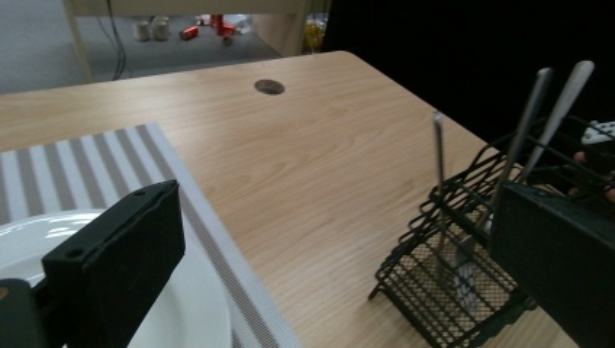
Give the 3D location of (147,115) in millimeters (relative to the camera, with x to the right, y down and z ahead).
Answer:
(-205, -75, 401)

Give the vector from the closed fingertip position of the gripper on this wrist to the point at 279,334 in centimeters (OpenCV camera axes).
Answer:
(-3.1, 11.4, 12.5)

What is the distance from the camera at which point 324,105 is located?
1.635 feet

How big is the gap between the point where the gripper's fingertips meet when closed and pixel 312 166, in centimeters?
27.5

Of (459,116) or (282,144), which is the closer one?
(282,144)

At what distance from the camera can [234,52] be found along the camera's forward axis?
2.096 m

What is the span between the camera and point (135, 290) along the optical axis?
6.7 cm

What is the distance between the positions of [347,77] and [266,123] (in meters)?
0.228

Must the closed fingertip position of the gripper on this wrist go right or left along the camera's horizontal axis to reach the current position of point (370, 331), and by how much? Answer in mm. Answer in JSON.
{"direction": "right", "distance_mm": 42}

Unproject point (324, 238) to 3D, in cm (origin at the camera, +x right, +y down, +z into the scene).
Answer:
(1.6, 6.4, 31.3)

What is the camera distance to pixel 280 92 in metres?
0.504

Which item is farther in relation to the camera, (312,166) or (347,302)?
(312,166)

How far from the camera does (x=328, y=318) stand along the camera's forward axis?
257mm

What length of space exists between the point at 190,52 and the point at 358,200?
197.7 cm

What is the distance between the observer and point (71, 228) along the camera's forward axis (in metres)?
0.235

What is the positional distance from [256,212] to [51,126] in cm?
25.8

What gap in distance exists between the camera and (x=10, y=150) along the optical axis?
1.052ft

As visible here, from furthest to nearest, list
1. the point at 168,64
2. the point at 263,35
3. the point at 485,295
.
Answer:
the point at 263,35, the point at 168,64, the point at 485,295

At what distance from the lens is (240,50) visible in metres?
2.149

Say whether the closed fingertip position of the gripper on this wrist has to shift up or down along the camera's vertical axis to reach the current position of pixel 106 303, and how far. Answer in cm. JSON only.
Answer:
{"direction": "down", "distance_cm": 1.7}

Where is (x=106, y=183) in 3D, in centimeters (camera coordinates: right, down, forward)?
(-20.0, 0.9, 31.1)

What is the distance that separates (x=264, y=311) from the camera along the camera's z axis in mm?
249

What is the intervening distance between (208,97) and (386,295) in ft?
1.156

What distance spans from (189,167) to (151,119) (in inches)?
4.00

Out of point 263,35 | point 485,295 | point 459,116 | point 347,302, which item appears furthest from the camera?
point 263,35

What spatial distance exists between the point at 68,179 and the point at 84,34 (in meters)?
2.163

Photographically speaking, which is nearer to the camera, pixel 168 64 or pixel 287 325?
pixel 287 325
